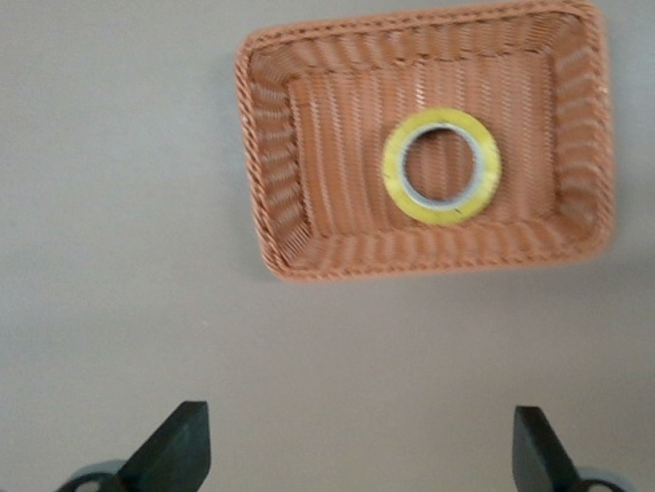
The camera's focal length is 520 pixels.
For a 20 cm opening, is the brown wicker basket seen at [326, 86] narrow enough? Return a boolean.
False
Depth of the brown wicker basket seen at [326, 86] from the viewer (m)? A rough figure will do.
0.54 m.
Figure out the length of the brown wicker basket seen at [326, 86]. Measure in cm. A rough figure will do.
Around 34 cm long.
